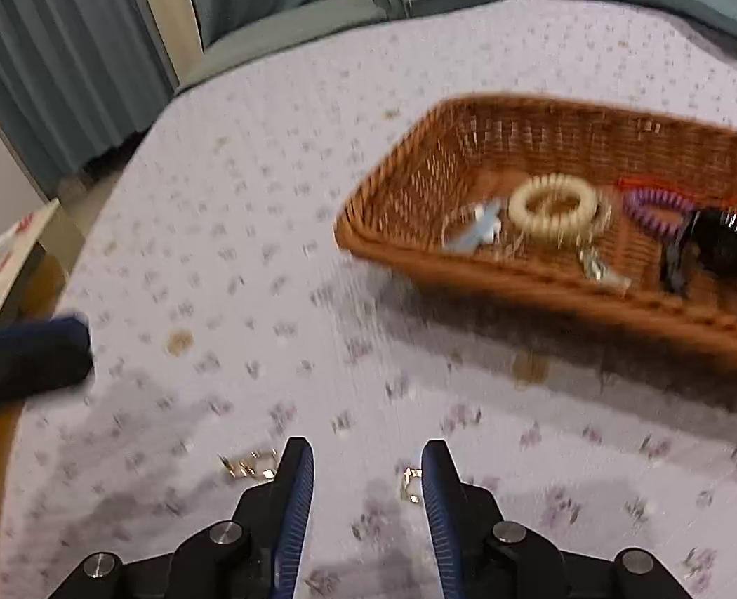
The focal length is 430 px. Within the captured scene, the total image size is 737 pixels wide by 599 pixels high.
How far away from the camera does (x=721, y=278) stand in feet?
0.594

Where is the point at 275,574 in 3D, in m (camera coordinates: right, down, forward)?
(-0.017, 0.050, 0.067)

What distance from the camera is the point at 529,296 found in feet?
0.538

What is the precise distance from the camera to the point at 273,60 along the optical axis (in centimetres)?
83.2

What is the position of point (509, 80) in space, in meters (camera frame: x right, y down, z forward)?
(0.169, -0.269, 0.457)

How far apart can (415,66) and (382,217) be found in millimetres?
443

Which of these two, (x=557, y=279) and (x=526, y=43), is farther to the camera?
(x=526, y=43)

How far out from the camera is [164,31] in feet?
5.348

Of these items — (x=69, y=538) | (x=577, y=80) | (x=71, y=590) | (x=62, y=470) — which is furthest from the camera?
(x=577, y=80)

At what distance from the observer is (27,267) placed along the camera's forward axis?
70.7 centimetres

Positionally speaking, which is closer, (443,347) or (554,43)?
(443,347)

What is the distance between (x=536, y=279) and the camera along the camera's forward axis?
165 millimetres

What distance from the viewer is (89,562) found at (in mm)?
59

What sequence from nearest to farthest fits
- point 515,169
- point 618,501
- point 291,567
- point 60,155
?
point 291,567 < point 618,501 < point 515,169 < point 60,155

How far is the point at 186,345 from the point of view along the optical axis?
0.266 m

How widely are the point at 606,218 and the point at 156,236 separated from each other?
38.0cm

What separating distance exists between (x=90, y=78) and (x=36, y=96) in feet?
1.134

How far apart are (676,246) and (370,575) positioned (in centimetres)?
20.8

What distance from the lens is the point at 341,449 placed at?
193mm

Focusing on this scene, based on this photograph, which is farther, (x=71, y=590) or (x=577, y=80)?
(x=577, y=80)

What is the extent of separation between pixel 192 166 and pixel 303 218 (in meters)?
0.248

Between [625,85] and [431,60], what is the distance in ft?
0.929

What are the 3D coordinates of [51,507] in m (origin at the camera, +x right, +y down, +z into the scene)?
(-0.204, 0.126, 0.196)
